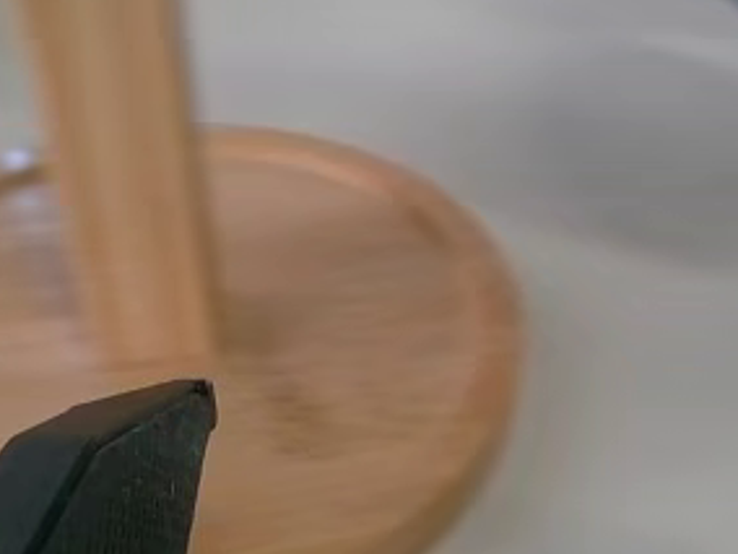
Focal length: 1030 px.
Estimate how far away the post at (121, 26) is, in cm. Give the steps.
Physical span ~ 2.1 cm
Edge pixels: (27, 42), (183, 16)
Apparent span = sqrt((183 - 27)**2 + (42 - 16)**2) = 158 px
Distance = focal length * physical span / apparent span = 1030 * 2.1 / 158 = 13.7 cm
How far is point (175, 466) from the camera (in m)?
0.093
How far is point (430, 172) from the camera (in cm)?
24.5
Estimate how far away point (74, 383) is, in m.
0.180
